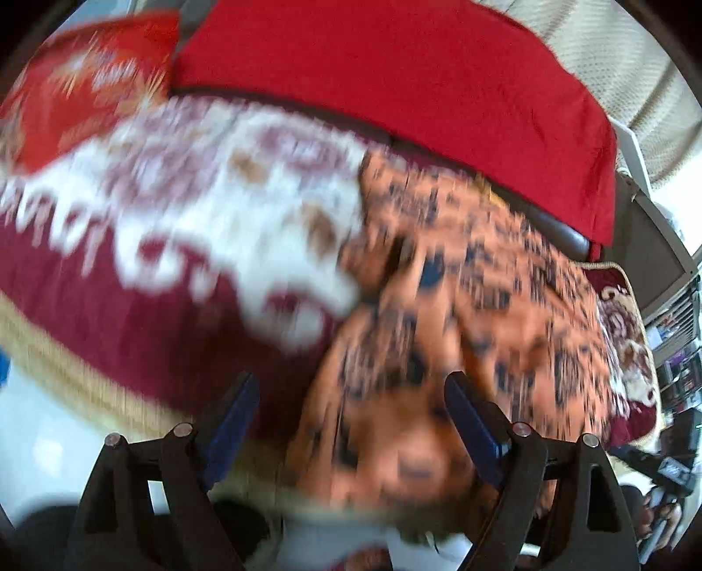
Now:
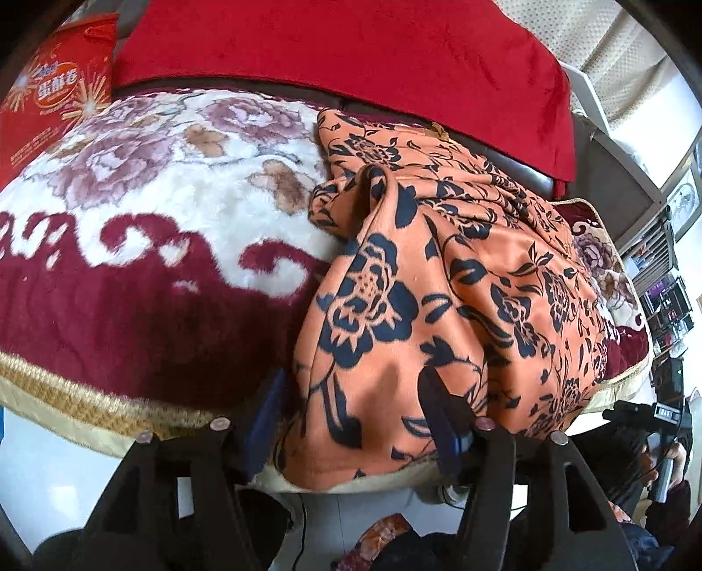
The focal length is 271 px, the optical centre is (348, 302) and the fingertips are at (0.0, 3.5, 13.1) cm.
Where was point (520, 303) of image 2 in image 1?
[523, 379]
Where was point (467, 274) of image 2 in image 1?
[476, 348]
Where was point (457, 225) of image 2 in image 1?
[478, 297]
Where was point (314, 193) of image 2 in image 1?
[347, 241]
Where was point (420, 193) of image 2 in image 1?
[448, 259]
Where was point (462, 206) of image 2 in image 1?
[488, 274]
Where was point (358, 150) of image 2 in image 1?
[396, 205]
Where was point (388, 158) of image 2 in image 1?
[425, 216]
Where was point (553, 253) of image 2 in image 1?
[571, 327]
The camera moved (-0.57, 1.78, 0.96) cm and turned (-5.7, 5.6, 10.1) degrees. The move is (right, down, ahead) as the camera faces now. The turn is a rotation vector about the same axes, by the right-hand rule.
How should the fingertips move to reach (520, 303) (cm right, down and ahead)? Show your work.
Match in image 1: (523, 379)
Lens distortion: too large to triangulate
Depth ≈ 17.3 cm
Right of the camera ≈ 12.8 cm
Down from the camera ≈ 0.1 cm
From the fingertips = (right, down, depth) - fingertips = (12.8, 0.1, 17.3) - (0.0, 3.5, 13.1) = (12.8, -3.4, 4.2) cm
Would closing now pinch that exact spot? no
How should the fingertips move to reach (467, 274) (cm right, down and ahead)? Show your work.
Match in image 1: (476, 348)
Lens distortion: too large to triangulate
Depth ≈ 14.0 cm
Right of the camera ≈ 6.6 cm
Down from the camera ≈ -1.6 cm
From the fingertips = (right, down, depth) - fingertips = (6.6, -1.6, 14.0) - (0.0, 3.5, 13.1) = (6.6, -5.1, 0.9) cm
Would closing now pinch that exact spot? no
